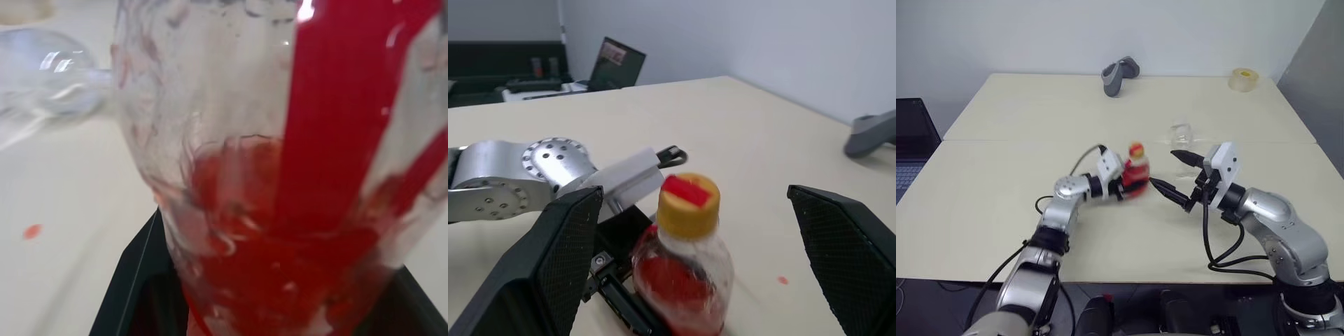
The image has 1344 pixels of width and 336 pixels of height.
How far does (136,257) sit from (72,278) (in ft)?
0.337

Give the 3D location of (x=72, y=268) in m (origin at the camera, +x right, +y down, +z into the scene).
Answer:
(-0.081, 0.054, 0.146)

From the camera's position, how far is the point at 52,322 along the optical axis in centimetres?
12.7

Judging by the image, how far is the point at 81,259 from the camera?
0.490ft

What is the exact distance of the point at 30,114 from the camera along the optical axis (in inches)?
9.89

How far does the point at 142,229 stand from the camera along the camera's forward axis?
7.3 centimetres

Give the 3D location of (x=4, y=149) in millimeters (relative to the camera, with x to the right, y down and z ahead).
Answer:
(-184, -17, 227)

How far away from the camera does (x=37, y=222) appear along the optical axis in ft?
0.558

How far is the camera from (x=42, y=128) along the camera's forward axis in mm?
242

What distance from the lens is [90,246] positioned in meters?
0.155

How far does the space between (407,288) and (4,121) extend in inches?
12.34

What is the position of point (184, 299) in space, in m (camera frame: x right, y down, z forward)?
(-0.010, 0.032, 0.068)

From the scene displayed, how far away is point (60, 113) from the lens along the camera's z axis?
24.9 cm

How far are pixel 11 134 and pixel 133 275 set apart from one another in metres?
0.249

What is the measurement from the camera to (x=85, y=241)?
15.7 cm
